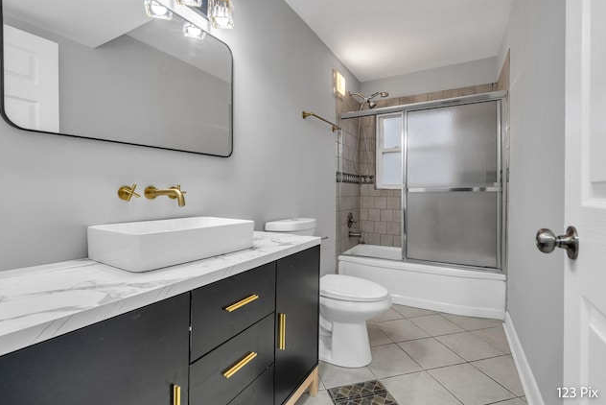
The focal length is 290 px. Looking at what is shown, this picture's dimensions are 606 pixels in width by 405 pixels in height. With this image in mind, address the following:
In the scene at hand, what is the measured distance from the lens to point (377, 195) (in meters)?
3.72

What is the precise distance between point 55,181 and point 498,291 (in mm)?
3007

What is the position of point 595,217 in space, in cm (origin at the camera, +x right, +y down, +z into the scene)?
(55, 3, 55)

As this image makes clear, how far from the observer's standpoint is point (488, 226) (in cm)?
262

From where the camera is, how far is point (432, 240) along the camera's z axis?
2.86m

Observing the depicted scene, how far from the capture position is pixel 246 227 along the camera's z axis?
1.22 metres

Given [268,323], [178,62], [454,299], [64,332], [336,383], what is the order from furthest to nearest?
1. [454,299]
2. [336,383]
3. [178,62]
4. [268,323]
5. [64,332]

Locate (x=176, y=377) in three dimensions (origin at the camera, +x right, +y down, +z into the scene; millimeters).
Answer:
(-342, 475, 795)

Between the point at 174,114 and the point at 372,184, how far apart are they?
2.81m

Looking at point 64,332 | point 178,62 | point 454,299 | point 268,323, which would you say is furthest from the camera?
point 454,299

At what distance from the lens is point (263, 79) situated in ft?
6.40

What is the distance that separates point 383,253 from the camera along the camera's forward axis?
3.56m

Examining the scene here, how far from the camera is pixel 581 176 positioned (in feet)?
2.04

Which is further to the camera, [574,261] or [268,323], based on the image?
[268,323]

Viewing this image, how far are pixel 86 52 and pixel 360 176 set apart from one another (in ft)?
10.2

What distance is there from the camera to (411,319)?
2506 mm

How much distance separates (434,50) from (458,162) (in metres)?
1.17

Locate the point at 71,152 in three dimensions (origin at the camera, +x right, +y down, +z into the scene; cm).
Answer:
(-81, -18, 103)

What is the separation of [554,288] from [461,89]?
8.82 feet

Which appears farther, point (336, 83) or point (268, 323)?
point (336, 83)

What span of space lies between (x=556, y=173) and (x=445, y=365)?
4.28 feet

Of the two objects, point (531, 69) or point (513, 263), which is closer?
point (531, 69)

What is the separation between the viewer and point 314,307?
150 cm
